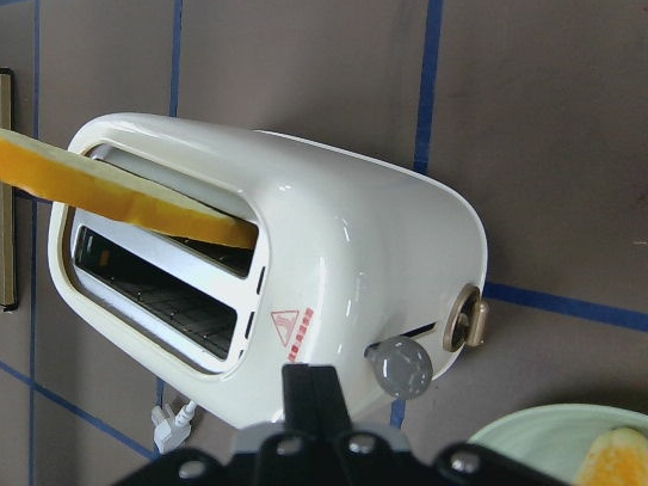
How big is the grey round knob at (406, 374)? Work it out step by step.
True span ≈ 2.3 cm
Opposite edges: (389, 339), (416, 395)
Span in the image = √((416 - 389)² + (395 - 339)²) = 62 px
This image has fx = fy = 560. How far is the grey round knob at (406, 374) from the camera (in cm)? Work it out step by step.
Depth = focal length × true span / span in the image = 560 × 2.3 / 62 = 20.8 cm
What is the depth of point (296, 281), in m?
0.23
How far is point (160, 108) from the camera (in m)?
0.53
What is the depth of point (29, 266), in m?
0.69
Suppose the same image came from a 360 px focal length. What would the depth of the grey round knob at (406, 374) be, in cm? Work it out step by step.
Depth = focal length × true span / span in the image = 360 × 2.3 / 62 = 13.4 cm
